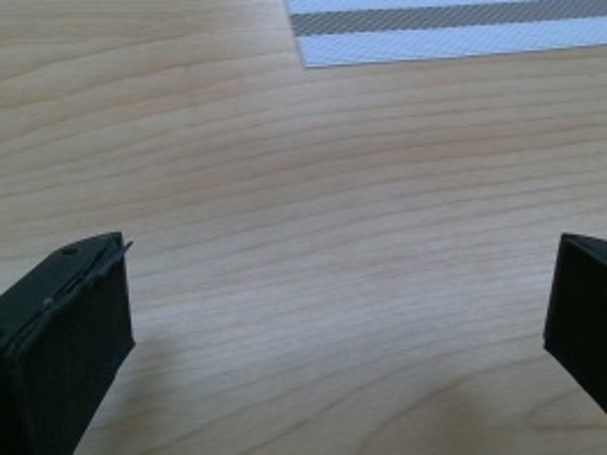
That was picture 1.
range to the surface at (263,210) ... 13.2cm
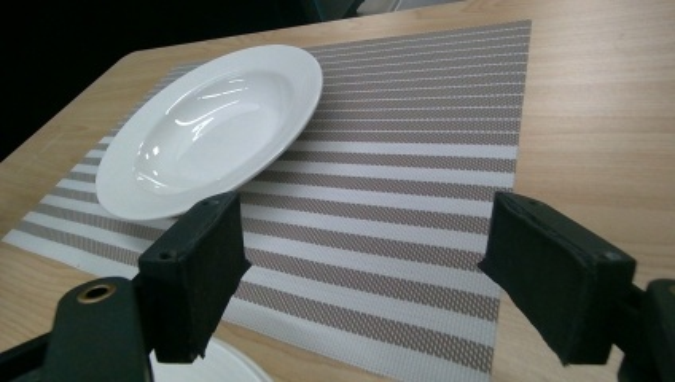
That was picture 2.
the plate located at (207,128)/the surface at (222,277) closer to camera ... The surface at (222,277)
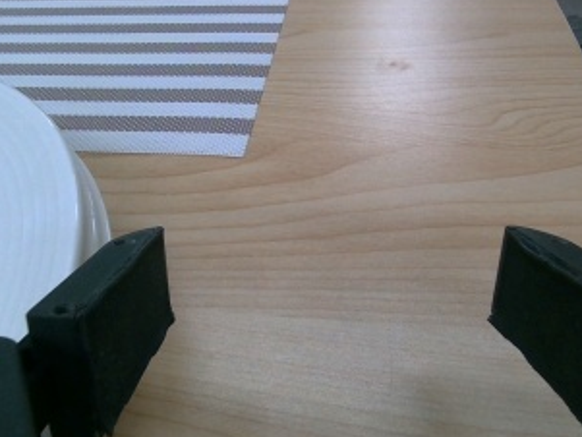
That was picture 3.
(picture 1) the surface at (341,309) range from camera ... 12.0cm
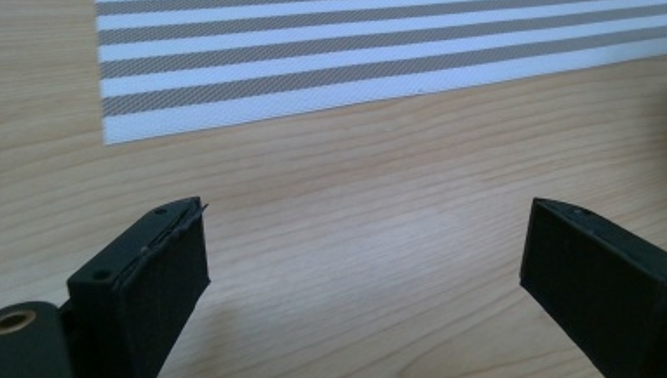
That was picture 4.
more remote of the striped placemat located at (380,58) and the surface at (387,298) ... The striped placemat located at (380,58)
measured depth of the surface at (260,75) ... 17.9cm
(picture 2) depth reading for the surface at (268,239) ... 23.5cm
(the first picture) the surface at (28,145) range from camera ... 13.4cm
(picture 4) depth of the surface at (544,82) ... 21.2cm
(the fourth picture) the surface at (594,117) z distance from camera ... 20.4cm
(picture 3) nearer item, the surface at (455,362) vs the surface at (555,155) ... The surface at (455,362)
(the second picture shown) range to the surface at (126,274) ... 25.9cm
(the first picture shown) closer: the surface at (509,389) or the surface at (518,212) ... The surface at (509,389)
